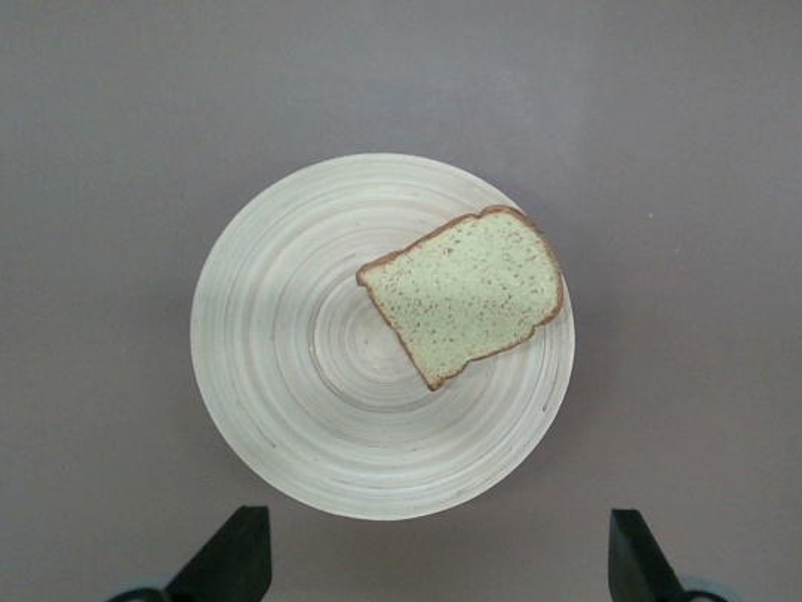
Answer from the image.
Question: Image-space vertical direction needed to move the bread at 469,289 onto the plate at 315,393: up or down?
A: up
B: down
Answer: B

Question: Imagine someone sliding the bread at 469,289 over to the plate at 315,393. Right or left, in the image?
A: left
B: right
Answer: A

